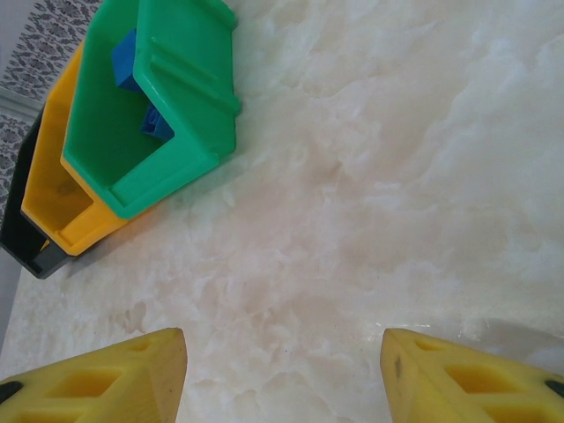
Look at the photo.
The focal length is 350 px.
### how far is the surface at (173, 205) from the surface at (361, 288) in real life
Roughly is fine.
8 inches.

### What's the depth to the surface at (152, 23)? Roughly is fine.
8 inches.

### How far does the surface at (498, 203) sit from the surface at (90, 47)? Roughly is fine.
13 inches.

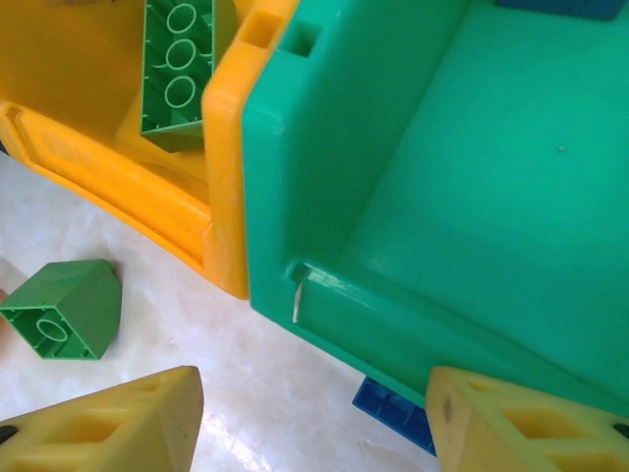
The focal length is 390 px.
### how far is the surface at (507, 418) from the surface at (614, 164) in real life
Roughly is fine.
4 inches.

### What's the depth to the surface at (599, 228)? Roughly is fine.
4 inches.

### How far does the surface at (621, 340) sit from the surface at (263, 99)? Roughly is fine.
4 inches.

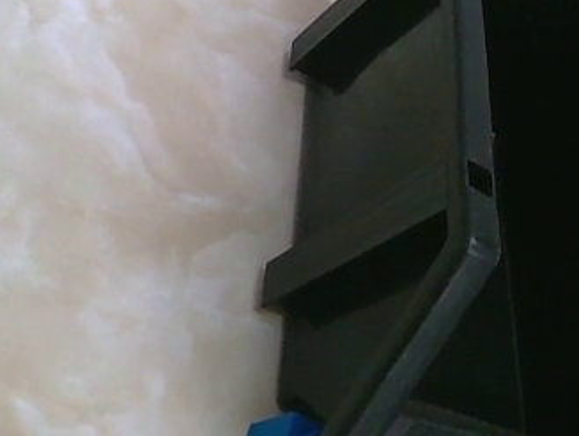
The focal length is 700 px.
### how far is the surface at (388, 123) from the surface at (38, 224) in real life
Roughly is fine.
4 inches.

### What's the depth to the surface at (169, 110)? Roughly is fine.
8 inches.

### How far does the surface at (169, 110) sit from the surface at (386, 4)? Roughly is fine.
3 inches.

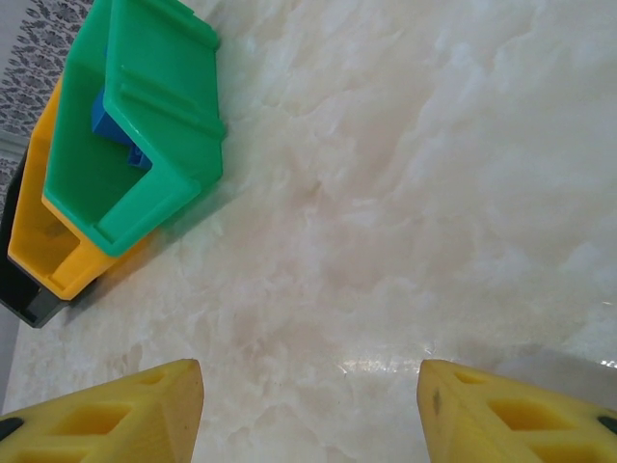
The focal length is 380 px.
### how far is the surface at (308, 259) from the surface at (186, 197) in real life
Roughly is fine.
4 inches.

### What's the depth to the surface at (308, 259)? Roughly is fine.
7 inches.

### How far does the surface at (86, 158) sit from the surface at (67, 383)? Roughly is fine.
10 inches.

